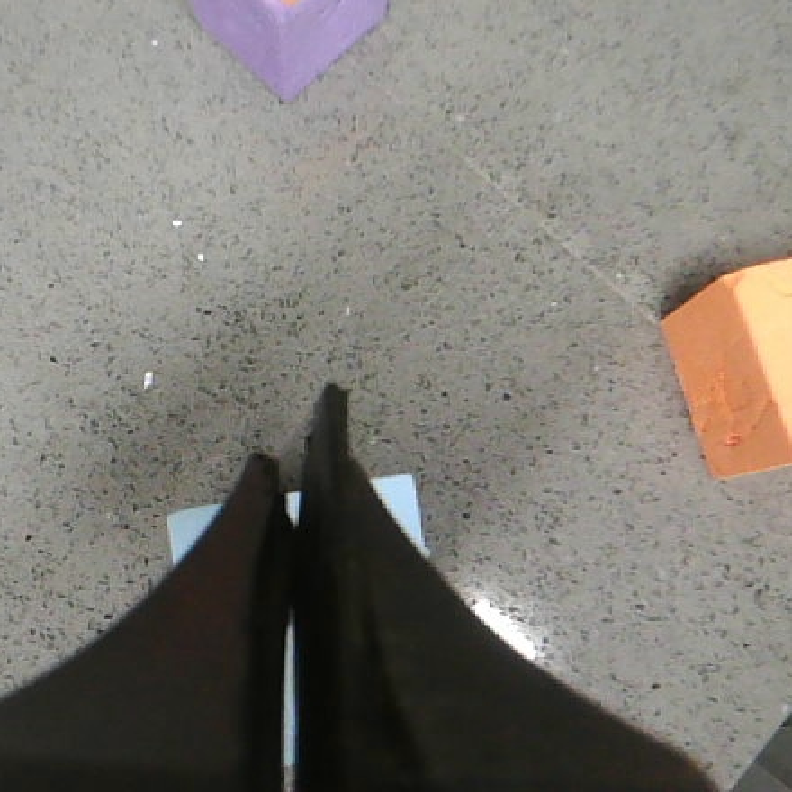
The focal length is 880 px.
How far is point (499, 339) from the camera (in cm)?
34.2
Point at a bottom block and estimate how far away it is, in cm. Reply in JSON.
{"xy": [287, 44], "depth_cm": 33.2}
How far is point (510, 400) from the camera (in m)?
0.34
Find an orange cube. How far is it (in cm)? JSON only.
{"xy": [780, 346], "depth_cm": 27.8}
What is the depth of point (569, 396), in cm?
33.5
